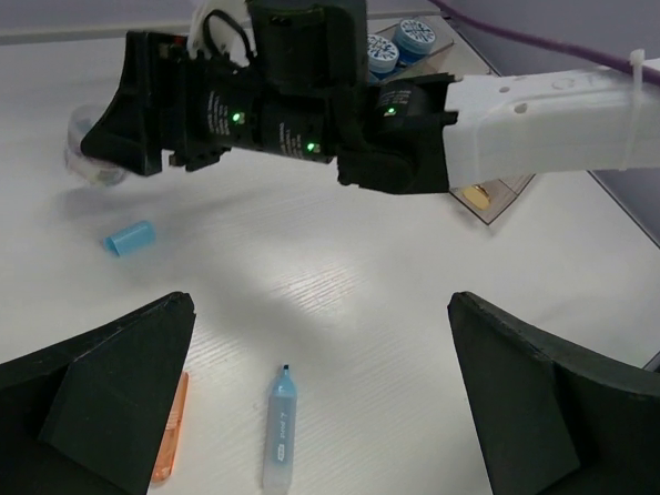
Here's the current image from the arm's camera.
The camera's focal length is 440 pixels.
Depth to the light-blue marker @ 280,445, please. Roughly 356 mm
Depth to the point at 305,241, please. Roughly 482 mm
Depth to the point at 46,480, please. Roughly 78 mm
Depth to the point at 442,421, please. Roughly 417 mm
Depth to the point at 629,182, please. Roughly 730 mm
Depth to the point at 469,390, please. Roughly 129 mm
